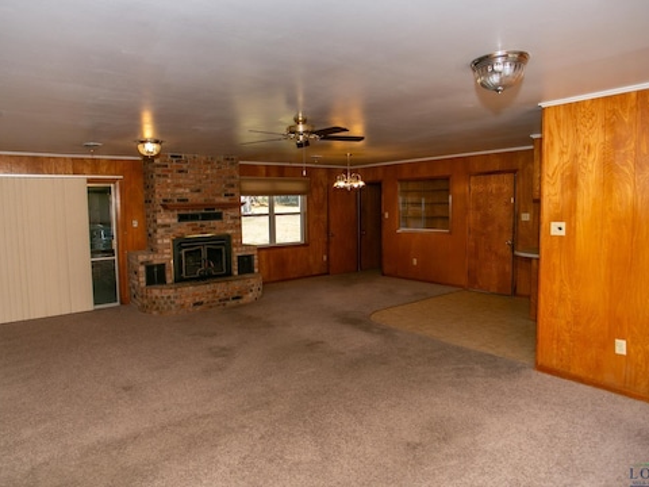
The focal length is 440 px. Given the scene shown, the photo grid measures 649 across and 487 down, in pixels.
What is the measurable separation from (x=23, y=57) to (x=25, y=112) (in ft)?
4.96

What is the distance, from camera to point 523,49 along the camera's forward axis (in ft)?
8.14

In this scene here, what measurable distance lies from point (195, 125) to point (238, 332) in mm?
2455

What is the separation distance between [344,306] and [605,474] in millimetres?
4180

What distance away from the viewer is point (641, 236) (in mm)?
3468

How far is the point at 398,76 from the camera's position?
2868mm

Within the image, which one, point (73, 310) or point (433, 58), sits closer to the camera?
point (433, 58)

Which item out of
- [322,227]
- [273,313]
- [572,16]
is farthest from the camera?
[322,227]

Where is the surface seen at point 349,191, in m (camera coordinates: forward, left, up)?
(9.59, -0.52, 1.12)

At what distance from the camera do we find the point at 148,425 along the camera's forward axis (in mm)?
2995

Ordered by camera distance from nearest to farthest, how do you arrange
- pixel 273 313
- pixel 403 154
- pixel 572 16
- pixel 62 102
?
pixel 572 16
pixel 62 102
pixel 273 313
pixel 403 154

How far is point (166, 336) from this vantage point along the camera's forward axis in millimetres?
5049

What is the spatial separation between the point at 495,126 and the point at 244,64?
3401 mm

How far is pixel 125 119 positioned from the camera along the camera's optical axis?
386 centimetres

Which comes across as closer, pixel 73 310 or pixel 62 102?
pixel 62 102

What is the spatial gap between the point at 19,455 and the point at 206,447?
45.4 inches

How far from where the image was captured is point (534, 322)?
564 centimetres

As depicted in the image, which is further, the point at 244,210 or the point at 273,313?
the point at 244,210

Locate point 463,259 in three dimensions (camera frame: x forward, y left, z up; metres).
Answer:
(7.97, -2.41, -0.27)

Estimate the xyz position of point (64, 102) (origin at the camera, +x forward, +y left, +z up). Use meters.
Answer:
(3.16, 1.95, 1.06)

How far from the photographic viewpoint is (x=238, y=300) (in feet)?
22.0

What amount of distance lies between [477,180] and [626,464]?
220 inches

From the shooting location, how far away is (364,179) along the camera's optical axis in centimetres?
942
